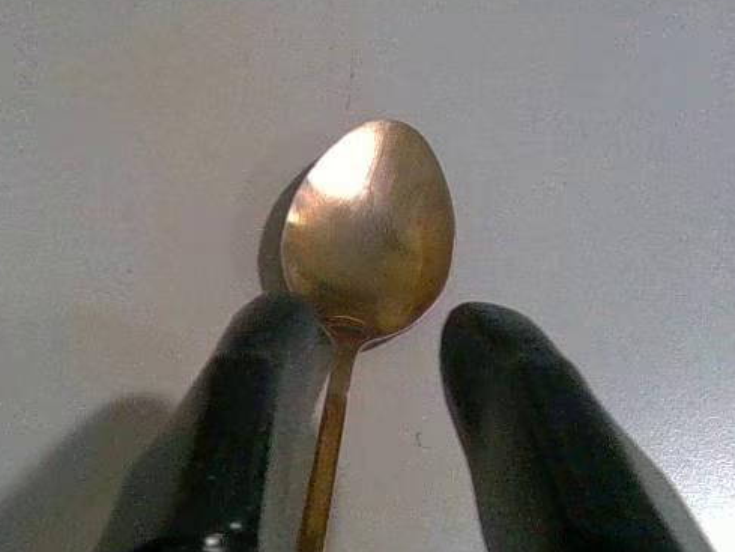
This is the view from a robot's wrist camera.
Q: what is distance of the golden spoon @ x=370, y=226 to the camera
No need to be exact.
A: 5in
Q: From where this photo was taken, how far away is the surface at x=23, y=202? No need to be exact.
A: 5in
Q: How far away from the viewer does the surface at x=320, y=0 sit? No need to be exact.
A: 7in
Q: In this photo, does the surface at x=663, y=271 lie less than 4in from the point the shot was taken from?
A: no
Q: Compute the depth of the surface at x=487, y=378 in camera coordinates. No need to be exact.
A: 3in
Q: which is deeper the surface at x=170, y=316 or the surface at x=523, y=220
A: the surface at x=523, y=220
